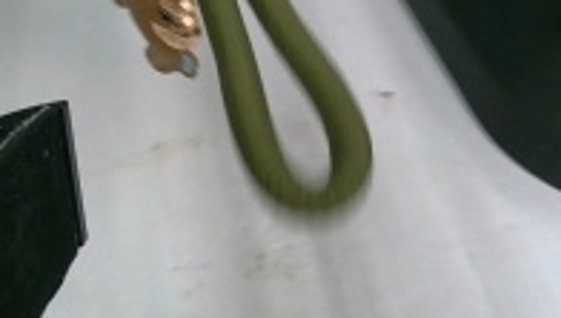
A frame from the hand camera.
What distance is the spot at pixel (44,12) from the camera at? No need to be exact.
34 cm.
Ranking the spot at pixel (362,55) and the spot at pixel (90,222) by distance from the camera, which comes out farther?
The spot at pixel (362,55).
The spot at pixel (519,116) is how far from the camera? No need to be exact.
28 cm.
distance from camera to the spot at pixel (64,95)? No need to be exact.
30 cm.
